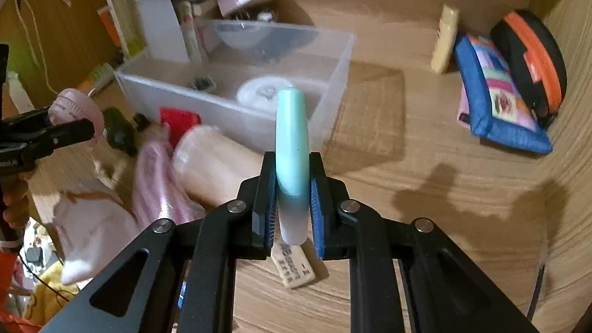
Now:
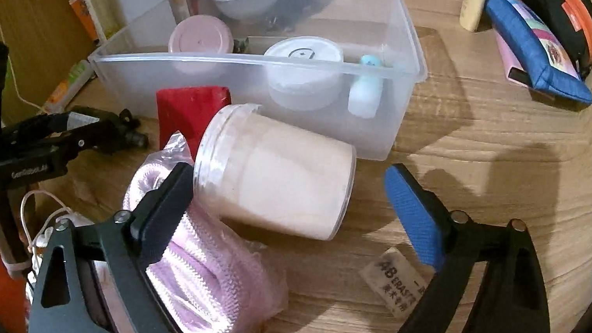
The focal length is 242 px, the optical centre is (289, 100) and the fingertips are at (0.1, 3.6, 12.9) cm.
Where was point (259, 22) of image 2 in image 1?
[250, 53]
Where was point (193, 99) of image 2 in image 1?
[180, 117]
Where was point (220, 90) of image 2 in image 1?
[195, 115]
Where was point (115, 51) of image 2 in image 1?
[132, 73]
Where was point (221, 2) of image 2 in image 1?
[221, 33]
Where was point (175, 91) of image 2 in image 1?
[169, 109]
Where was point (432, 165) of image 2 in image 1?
[349, 187]
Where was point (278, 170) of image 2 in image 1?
[218, 168]
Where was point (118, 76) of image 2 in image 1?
[134, 88]
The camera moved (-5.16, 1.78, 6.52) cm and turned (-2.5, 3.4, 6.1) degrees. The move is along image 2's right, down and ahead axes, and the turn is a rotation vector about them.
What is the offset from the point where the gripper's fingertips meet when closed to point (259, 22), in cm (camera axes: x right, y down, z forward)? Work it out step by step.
Match in image 1: (250, 53)
Lens distortion: small
Without the rotation = (250, 53) rotated by (2.5, -3.4, -6.1) degrees = (229, 47)
Shift in x = 229 − 259 = -30 px
Pixels from centre = 229 − 289 = -60 px
Depth = (focal length × move right − pixels from centre × move ahead) ÷ shift = (242 × (-5.16) − (-60) × 6.52) ÷ (-30) = (-1248.72 − (-391.2)) ÷ (-30) = -857.52 ÷ (-30) = 28.6 cm
Right of the camera ≈ -3.8 cm
Down from the camera ≈ -9.7 cm
From the fingertips = (right, down, depth) − fingertips = (-3.8, -9.7, 28.6) − (0.1, 3.6, 12.9) = (-3.9, -13.3, 15.7) cm
Between the fingers? no
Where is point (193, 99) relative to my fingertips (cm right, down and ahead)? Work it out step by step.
Match in image 1: (180, 117)
Lens distortion: too large to triangulate
Estimated depth ≈ 13.6 cm
Right of the camera ≈ -5.8 cm
Down from the camera ≈ -0.1 cm
From the fingertips = (right, down, depth) − fingertips = (-5.8, -0.1, 13.6) − (0.1, 3.6, 12.9) = (-5.9, -3.7, 0.7) cm
Between the fingers? no
